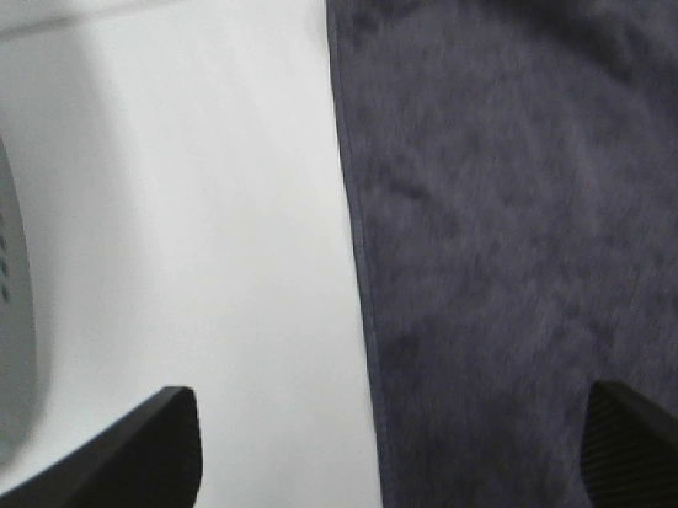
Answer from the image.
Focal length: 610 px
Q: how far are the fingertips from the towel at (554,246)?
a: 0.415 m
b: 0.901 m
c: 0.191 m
c
